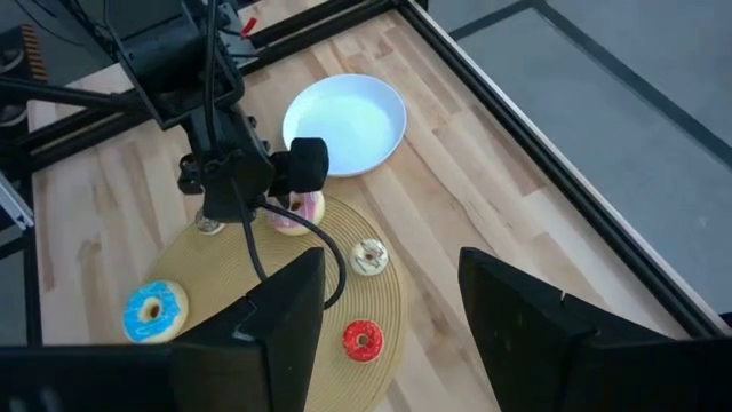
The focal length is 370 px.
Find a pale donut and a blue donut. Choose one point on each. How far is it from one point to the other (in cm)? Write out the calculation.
Pale donut: pixel (370, 255), depth: about 49.1 cm
Blue donut: pixel (153, 295), depth: about 48.2 cm
Difference in the image plane: about 28.6 cm
Depth difference = 49.1 - 48.2 = 0.9 cm
Distance = sqrt(difference in the image plane^2 + depth difference^2) = sqrt(28.6^2 + 0.9^2) = 28.6 cm
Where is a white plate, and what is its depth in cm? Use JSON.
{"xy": [349, 110], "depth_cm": 61.8}
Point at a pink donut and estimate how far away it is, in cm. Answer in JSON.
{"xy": [311, 204], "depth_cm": 51.4}
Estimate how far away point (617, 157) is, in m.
1.48
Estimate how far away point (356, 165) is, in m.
0.57
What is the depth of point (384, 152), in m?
0.57
